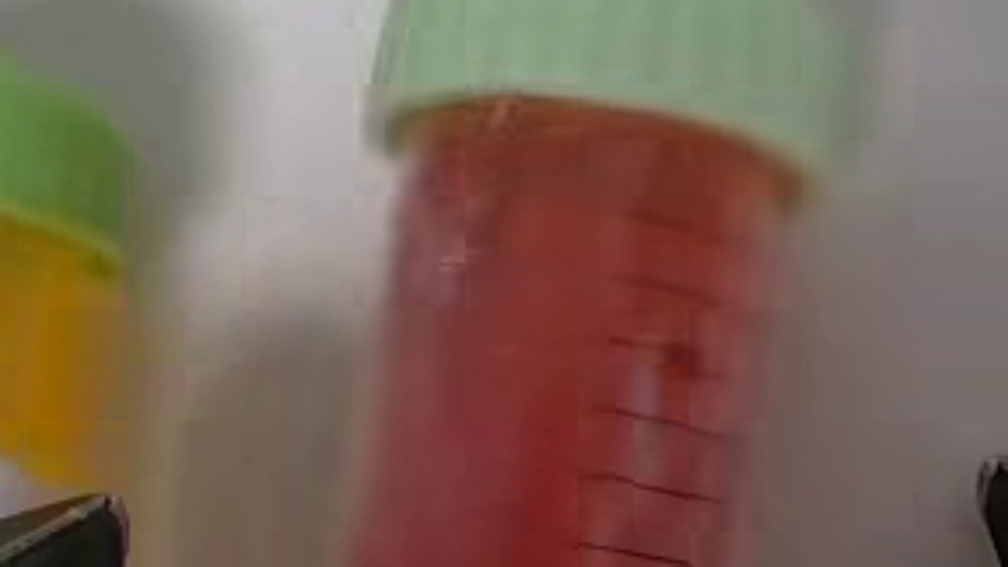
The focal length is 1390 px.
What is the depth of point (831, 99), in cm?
9.2
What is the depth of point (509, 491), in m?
0.09
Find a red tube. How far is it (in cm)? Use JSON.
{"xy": [579, 299], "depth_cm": 8.7}
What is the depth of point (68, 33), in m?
0.12
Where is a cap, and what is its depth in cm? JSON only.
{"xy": [656, 22], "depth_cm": 8.6}
